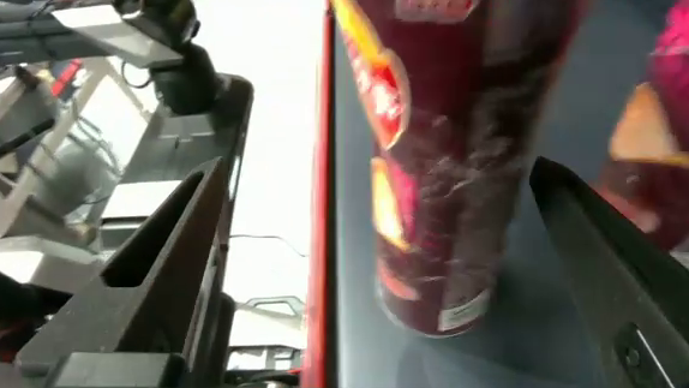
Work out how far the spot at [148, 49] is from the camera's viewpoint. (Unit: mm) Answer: 460
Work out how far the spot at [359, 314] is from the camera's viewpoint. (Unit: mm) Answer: 225
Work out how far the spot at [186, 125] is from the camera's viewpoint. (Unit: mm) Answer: 535
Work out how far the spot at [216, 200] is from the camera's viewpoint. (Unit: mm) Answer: 116
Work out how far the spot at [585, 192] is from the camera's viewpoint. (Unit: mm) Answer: 102
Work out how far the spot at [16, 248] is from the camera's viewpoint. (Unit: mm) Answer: 416
